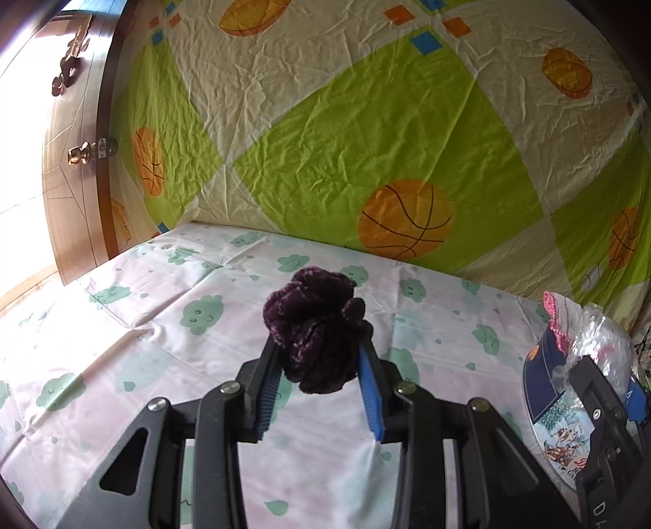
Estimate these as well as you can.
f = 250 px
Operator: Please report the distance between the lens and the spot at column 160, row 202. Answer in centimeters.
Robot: Maybe 48.7 centimeters.
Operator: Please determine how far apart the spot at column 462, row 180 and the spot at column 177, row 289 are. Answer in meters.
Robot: That's roughly 0.425 meters.
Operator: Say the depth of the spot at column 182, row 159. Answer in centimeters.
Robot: Its depth is about 40.8 centimeters.
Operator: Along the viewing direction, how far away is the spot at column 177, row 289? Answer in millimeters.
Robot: 284 millimeters from the camera.
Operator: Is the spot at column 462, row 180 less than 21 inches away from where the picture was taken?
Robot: Yep.
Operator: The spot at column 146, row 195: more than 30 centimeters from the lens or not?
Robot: Yep.
